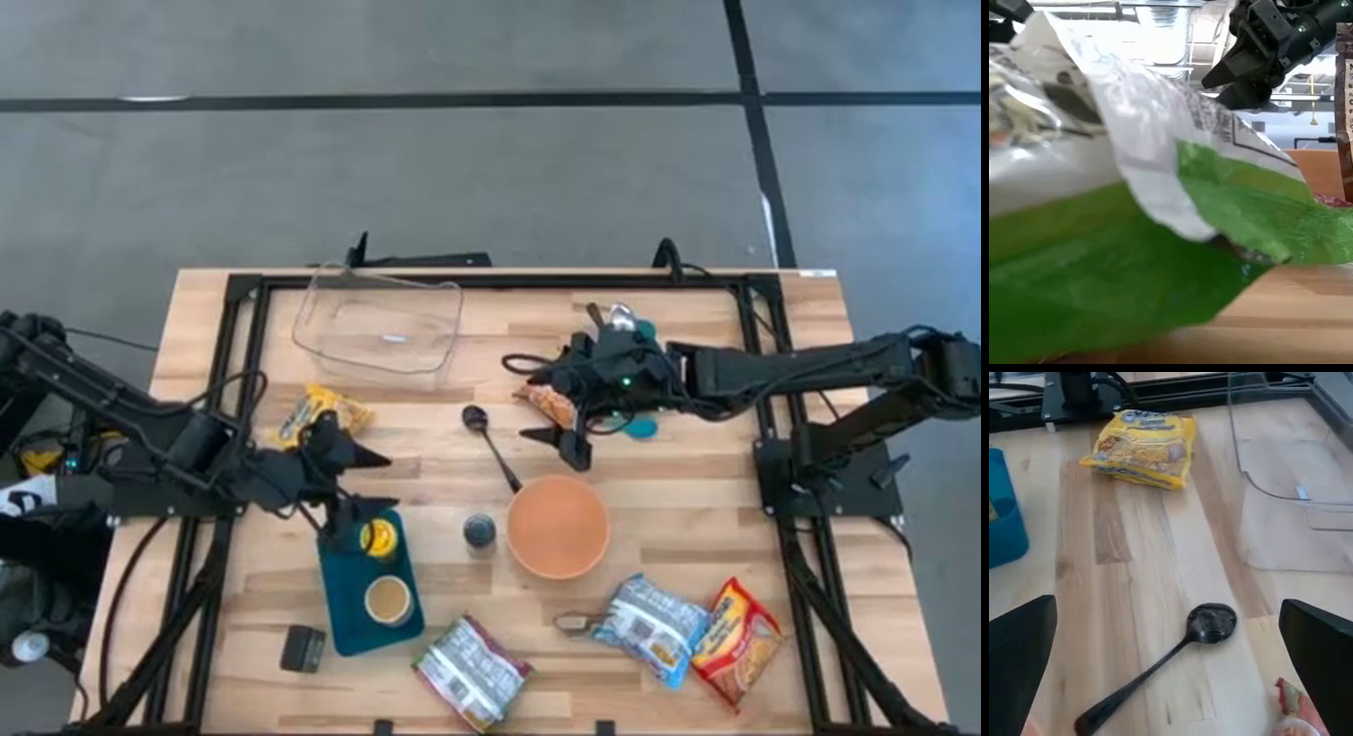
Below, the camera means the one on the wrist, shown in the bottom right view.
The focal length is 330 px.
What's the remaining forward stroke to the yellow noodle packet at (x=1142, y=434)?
That'd be 35.6 centimetres.
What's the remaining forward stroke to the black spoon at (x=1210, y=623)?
That'd be 15.9 centimetres.
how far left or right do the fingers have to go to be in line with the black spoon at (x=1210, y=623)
Estimate: 5.3 centimetres right.
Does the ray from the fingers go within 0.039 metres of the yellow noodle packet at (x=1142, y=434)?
No.
